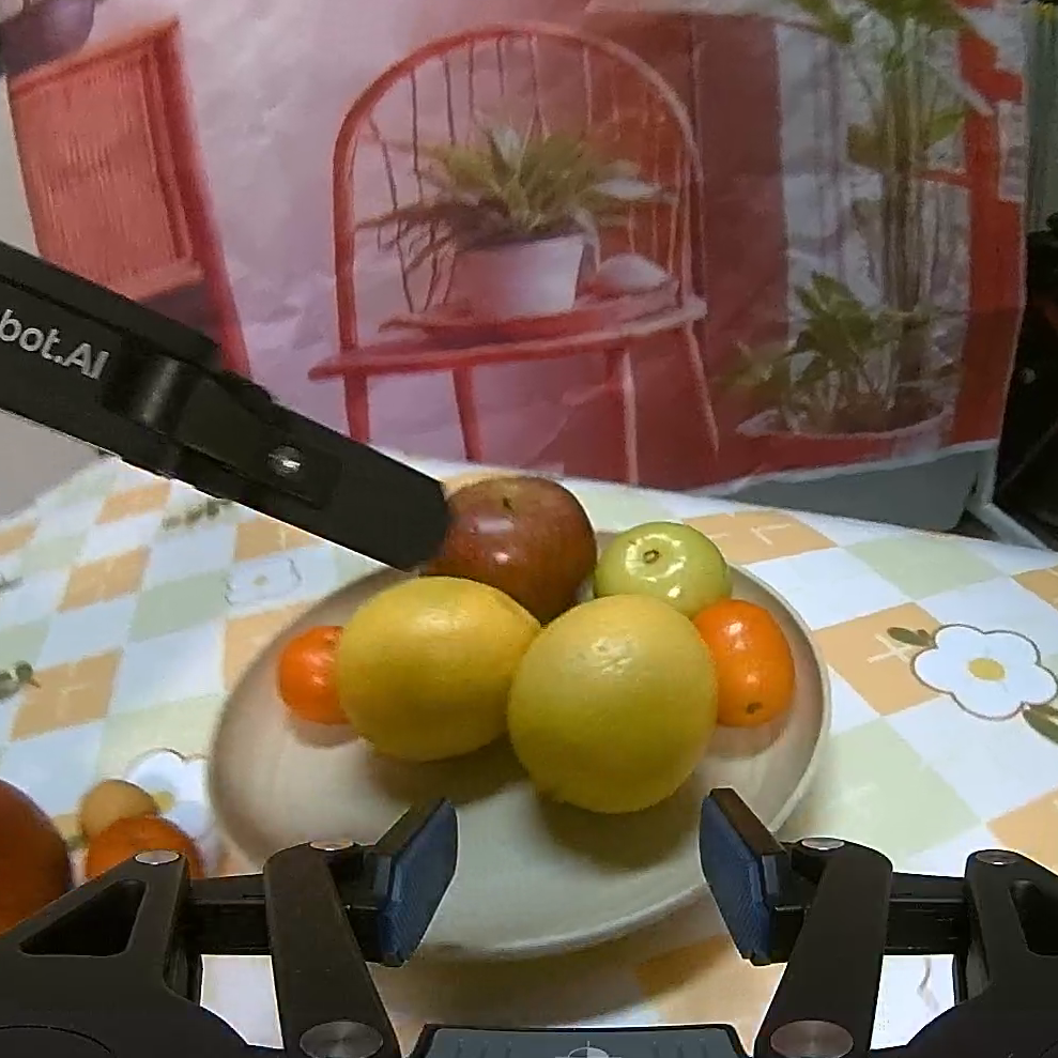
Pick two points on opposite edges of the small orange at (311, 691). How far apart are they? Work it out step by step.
Actual span ≈ 3.4 cm
Edges: (307, 629), (314, 726)
Span in the image = √((314 - 307)² + (726 - 629)²) = 97 px
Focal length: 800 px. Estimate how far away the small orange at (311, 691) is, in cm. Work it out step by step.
Distance from the camera = focal length × actual span / span in the image = 800 × 3.4 / 97 = 28.0 cm
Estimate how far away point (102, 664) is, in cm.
32.9
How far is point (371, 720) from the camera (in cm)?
23.0
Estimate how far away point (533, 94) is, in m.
0.719
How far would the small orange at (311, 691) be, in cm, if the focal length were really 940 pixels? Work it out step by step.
Distance from the camera = focal length × actual span / span in the image = 940 × 3.4 / 97 = 32.9 cm
